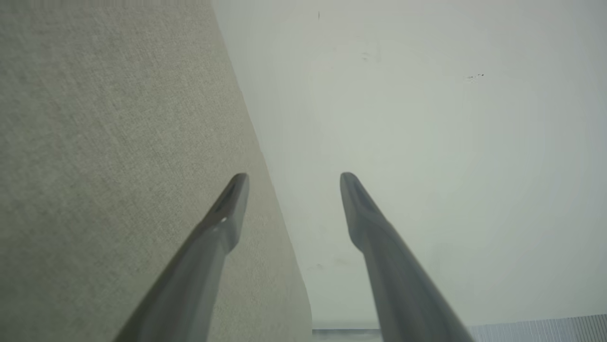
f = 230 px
### From this vantage point, how far off is the spot at column 428, row 189?
About 72.2 centimetres.

### What's the depth of the spot at column 69, row 85 in this frame?
About 13.1 centimetres.

### For this image, determine the depth of the spot at column 220, row 175.
About 27.8 centimetres.

### Which one is less deep in the scene, the spot at column 323, row 218 or the spot at column 182, row 42?
The spot at column 182, row 42.

### the spot at column 511, row 109 further than 27 centimetres from cam
True or false?
True.

### The spot at column 436, row 90 is how far from the camera?
About 57.6 centimetres.

